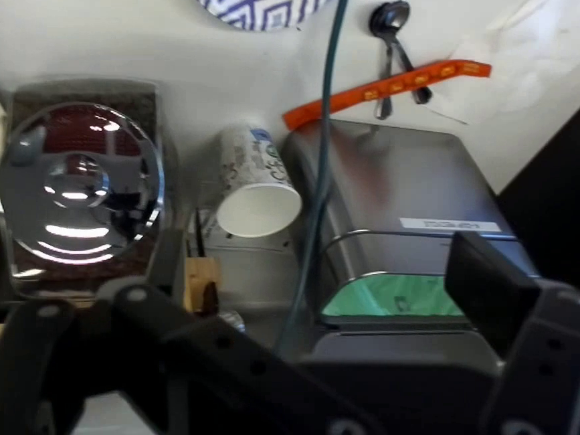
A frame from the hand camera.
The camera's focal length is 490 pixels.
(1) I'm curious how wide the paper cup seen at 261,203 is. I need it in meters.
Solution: Approximately 0.065 meters.
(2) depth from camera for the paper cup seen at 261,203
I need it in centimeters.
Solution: Approximately 50.2 centimeters.
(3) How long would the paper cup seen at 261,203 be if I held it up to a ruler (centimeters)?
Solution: Approximately 11.5 centimeters.
